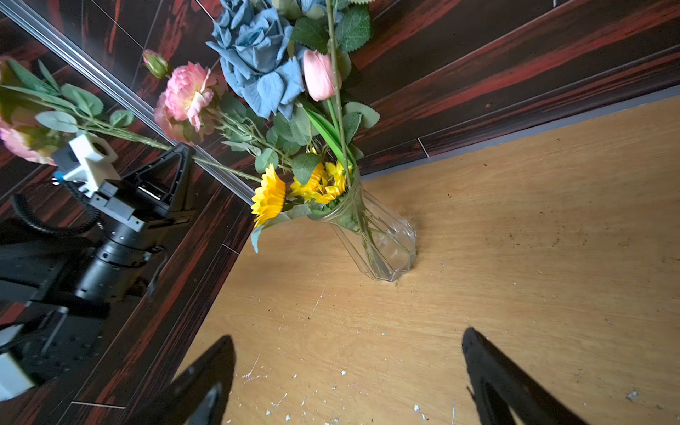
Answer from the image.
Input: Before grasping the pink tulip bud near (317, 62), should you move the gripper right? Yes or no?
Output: no
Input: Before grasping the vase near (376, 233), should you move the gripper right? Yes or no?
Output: yes
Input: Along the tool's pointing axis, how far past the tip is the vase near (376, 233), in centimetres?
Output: Looks like 24.8 centimetres.
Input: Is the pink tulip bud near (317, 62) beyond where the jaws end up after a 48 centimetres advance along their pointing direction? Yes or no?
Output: no
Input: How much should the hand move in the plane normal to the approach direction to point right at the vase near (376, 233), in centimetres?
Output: Move 4.7 centimetres to the right and 10.3 centimetres down.
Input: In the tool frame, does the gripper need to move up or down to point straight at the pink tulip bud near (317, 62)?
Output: It's up in the gripper's frame.
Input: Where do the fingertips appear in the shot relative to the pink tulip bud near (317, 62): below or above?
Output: The fingertips appear below the pink tulip bud near (317, 62) in the shot.
